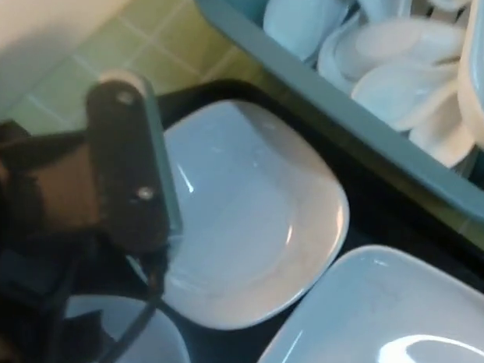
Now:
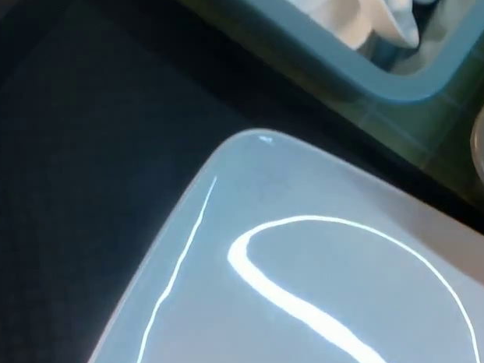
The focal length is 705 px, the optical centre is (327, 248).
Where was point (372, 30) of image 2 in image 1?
[475, 143]
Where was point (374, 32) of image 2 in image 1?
[476, 145]
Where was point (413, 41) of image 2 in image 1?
out of view
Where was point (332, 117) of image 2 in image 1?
[434, 222]
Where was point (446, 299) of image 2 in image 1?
out of view
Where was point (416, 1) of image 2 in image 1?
out of view
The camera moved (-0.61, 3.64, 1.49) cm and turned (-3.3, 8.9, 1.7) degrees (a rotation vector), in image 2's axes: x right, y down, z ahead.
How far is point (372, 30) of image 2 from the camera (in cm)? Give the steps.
In image 1: (475, 143)
Lens distortion: small
Without the rotation = (475, 143) rotated by (3.3, -8.9, -1.7) degrees = (361, 101)
Shift in y = 101 - 30 = 71 px
Pixels from centre = 101 - 248 = -147 px
Depth = (focal length × move down - pixels from centre × move ahead) / shift = (705 × 3.64 - (-147) × 1.49) / 71 = (2566.2 - (-219.03)) / 71 = 2785.23 / 71 = 39.2 cm
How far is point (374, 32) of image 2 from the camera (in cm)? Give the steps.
In image 1: (476, 145)
Lens distortion: small
Without the rotation = (476, 145) rotated by (3.3, -8.9, -1.7) degrees = (362, 103)
Shift in y = 103 - 32 = 71 px
Pixels from centre = 103 - 248 = -145 px
Depth = (focal length × move down - pixels from centre × move ahead) / shift = (705 × 3.64 - (-145) × 1.49) / 71 = (2566.2 - (-216.05)) / 71 = 2782.25 / 71 = 39.2 cm
